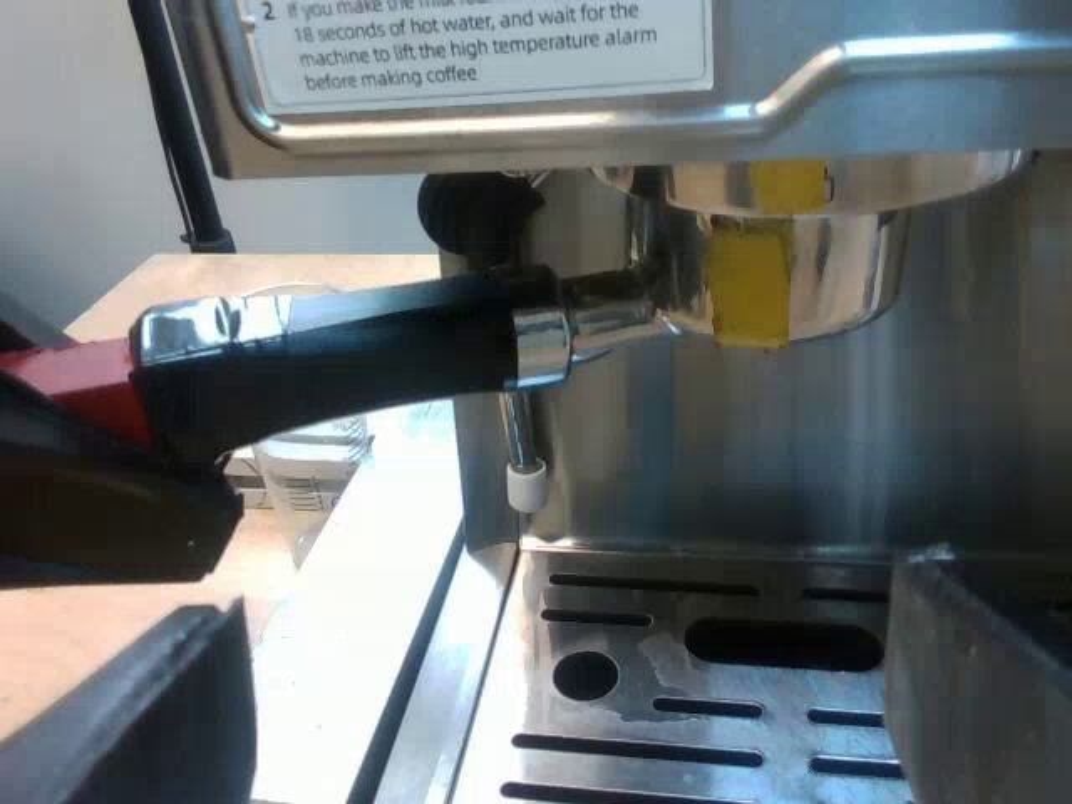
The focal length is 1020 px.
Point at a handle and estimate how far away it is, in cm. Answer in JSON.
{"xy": [231, 372], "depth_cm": 19.2}
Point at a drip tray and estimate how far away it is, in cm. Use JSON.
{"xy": [654, 679], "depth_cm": 29.3}
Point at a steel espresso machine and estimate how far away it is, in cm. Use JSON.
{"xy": [746, 330], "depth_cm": 21.3}
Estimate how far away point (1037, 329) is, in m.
0.281
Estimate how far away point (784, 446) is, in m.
0.313
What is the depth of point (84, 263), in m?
1.197
